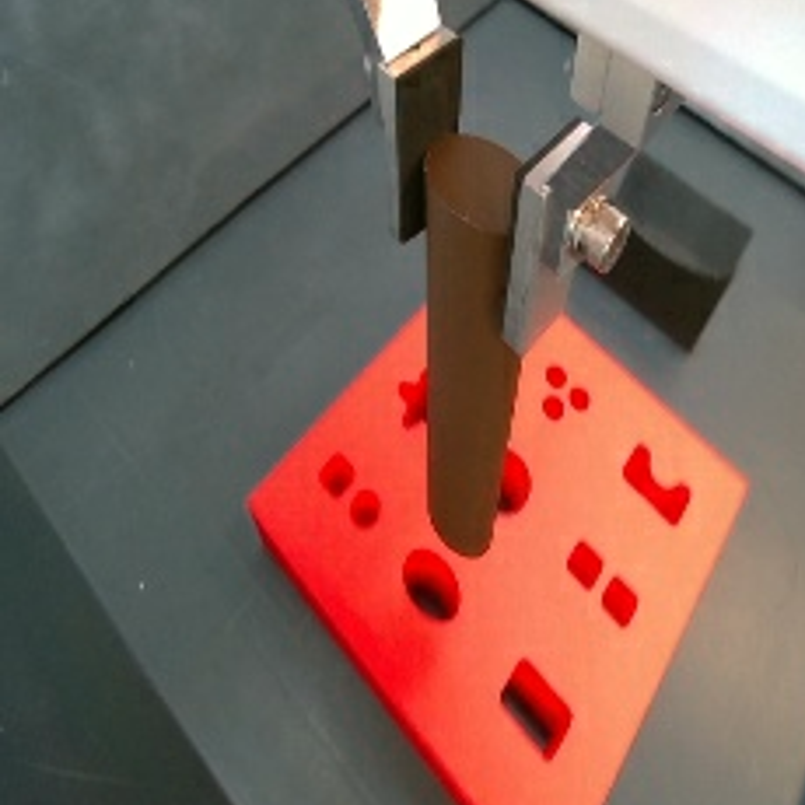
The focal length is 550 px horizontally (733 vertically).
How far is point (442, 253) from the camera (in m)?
0.14
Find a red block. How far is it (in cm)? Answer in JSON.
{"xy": [526, 673], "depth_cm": 31.3}
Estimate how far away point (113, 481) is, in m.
0.38
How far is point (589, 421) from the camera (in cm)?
37.0
